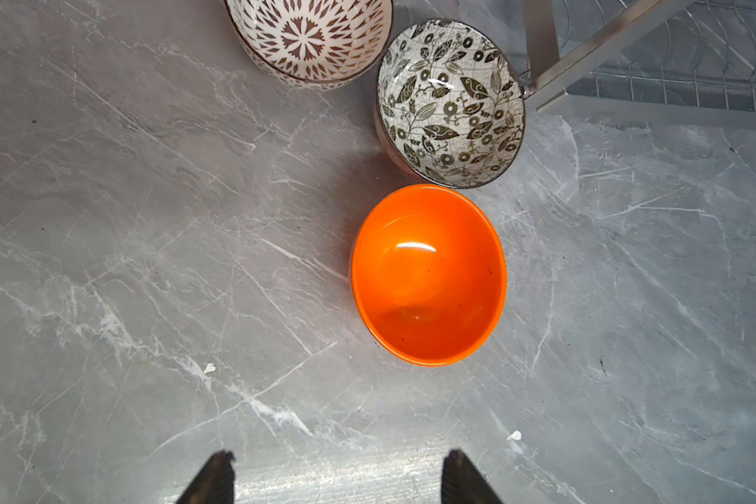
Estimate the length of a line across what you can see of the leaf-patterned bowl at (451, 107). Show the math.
Physical span: about 11.0 cm
Edge pixels: (376, 98), (524, 109)
Apparent span = sqrt((524 - 376)^2 + (109 - 98)^2) = 148 px
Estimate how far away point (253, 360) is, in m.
0.284
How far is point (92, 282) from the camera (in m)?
0.264
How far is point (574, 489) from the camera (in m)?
0.337
